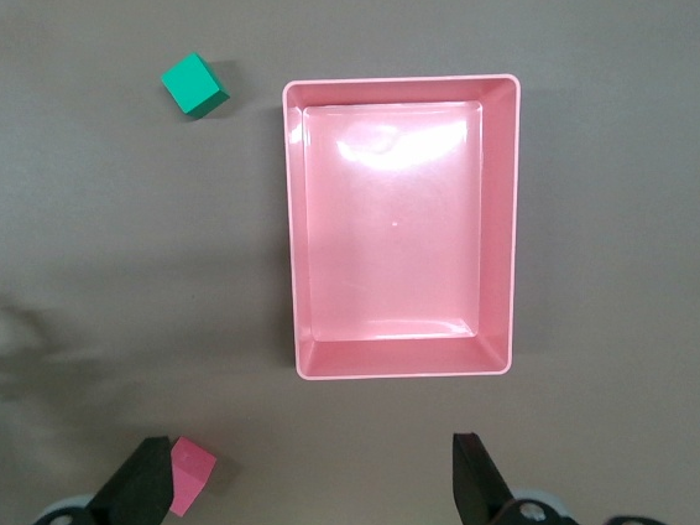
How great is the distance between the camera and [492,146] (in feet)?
1.84

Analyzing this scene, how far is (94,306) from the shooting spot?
62.8cm

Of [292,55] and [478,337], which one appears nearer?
[292,55]

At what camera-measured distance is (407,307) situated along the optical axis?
62.9cm

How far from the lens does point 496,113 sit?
1.789ft

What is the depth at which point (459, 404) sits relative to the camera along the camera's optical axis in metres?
0.65

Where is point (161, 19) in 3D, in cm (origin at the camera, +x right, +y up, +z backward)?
(-22.5, 29.0, -56.5)

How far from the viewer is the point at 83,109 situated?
0.58 metres

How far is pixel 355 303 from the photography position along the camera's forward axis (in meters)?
0.63

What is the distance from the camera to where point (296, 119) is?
1.810ft

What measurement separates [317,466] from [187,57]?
0.55 meters

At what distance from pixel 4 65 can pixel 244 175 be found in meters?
0.32

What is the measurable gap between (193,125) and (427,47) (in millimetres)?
299

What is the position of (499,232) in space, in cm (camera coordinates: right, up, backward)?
(17.2, 3.5, -55.5)

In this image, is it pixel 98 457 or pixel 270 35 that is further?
pixel 98 457

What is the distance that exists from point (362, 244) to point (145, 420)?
0.39 metres

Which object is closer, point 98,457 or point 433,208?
point 433,208

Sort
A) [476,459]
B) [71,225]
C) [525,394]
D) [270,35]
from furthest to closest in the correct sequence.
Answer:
[525,394] > [71,225] > [270,35] > [476,459]

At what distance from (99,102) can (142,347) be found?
0.32 meters

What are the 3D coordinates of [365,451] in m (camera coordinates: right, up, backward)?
(0.021, -0.264, -0.666)

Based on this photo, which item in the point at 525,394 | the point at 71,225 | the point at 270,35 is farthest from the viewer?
the point at 525,394

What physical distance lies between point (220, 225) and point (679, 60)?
594 millimetres

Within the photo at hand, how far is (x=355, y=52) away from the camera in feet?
1.88
